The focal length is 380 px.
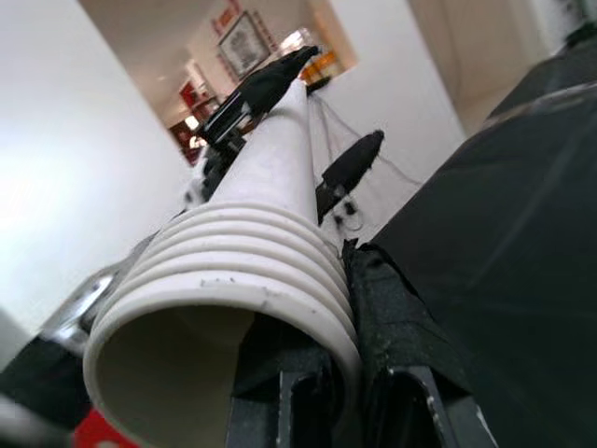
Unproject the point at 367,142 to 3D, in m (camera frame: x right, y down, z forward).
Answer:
(0.043, -0.051, 0.244)

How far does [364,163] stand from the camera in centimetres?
24.0

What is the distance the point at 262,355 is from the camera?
61mm

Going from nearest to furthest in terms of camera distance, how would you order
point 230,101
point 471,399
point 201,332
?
point 471,399 → point 201,332 → point 230,101

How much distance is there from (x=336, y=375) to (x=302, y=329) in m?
0.01

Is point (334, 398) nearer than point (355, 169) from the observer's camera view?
Yes

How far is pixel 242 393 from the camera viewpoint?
5.8 cm

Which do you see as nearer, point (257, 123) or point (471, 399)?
point (471, 399)

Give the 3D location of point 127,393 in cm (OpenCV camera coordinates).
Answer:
(-3.3, 3.3, 7.2)

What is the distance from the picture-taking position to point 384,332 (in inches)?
2.41

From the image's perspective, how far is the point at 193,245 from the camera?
6.6cm

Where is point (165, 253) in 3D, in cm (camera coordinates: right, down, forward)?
(-2.4, 0.6, 6.6)

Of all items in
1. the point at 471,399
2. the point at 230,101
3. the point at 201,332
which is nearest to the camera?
the point at 471,399

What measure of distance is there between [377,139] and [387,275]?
18.8cm

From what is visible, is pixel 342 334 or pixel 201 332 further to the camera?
pixel 201 332

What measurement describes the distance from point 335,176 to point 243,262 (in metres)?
0.18

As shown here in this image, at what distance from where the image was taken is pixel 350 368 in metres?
0.06

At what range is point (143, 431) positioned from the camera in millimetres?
72

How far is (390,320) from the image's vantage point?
0.06 metres

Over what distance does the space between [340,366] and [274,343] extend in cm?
1.2

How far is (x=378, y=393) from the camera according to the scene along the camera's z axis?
0.06 m
